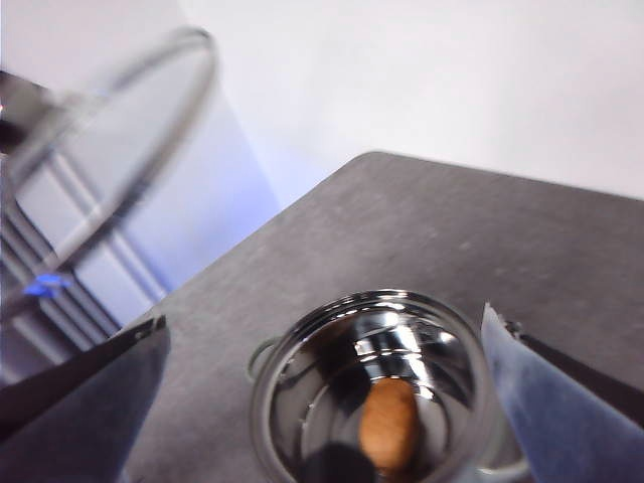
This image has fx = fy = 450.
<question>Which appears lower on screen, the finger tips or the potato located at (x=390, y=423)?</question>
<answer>the potato located at (x=390, y=423)</answer>
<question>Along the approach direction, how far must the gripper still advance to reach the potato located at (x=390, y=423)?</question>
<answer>approximately 215 millimeters</answer>
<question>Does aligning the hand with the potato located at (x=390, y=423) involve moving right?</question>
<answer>yes</answer>
